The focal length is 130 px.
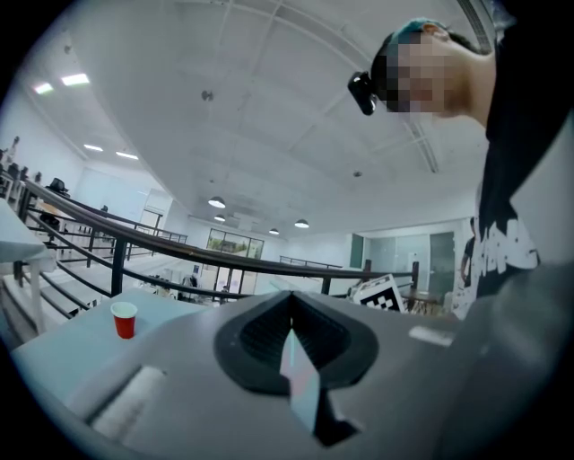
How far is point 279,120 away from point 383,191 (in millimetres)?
3918

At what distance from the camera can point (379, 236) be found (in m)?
5.809

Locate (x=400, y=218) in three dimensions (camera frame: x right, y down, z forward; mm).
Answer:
(3365, -260, 3419)

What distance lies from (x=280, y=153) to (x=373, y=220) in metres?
3.762

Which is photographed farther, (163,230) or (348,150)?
(163,230)

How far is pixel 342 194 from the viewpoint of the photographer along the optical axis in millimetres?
5391

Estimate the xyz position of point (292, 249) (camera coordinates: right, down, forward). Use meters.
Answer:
(0.227, 1.355, 8.265)

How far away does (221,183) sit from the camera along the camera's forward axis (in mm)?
5566

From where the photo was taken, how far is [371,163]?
10.859 ft

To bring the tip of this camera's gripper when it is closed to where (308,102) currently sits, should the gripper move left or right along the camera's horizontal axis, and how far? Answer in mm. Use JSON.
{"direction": "right", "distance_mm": 369}

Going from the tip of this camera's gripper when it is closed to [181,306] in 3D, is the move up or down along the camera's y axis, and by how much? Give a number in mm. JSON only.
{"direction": "down", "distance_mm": 325}

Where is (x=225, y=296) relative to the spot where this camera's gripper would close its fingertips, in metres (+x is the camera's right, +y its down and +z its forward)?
(-0.418, 0.396, 0.661)

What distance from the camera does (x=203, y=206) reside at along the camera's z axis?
22.332ft

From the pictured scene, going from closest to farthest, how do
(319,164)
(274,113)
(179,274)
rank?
(274,113)
(319,164)
(179,274)

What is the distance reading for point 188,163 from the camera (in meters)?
4.013

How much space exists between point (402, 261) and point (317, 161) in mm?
5321

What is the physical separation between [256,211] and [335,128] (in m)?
6.184

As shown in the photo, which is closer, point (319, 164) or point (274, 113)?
point (274, 113)

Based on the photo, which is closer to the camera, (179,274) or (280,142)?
(280,142)

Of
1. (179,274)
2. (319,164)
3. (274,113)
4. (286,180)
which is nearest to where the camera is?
(274,113)

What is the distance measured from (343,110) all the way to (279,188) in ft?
12.554

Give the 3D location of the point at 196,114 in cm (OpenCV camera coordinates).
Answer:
(-233.2, -285.5, 242.3)

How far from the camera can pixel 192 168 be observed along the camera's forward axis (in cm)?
450.4

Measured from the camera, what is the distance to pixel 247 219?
7213 mm

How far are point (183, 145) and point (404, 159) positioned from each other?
6.284 meters

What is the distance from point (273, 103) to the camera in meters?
2.244

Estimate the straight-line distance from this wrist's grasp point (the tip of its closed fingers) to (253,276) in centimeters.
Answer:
916.8
